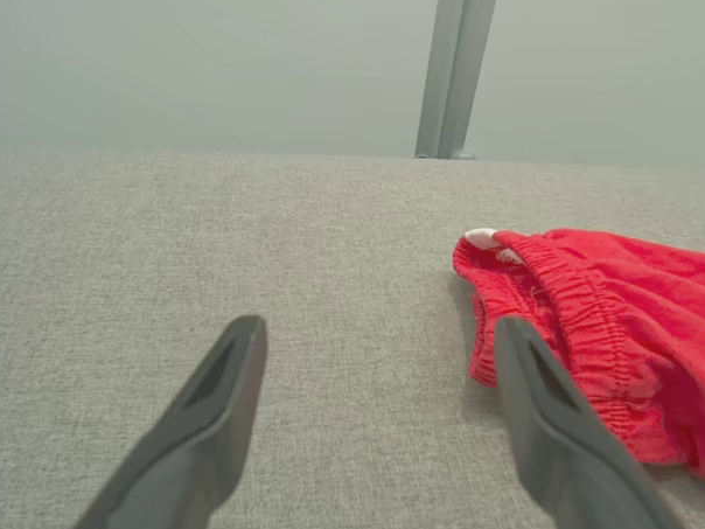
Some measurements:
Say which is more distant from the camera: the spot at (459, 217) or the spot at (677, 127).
The spot at (677, 127)
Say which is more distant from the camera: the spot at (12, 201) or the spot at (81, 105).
The spot at (81, 105)
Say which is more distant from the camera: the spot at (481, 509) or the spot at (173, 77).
The spot at (173, 77)
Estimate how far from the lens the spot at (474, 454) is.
19.4 centimeters
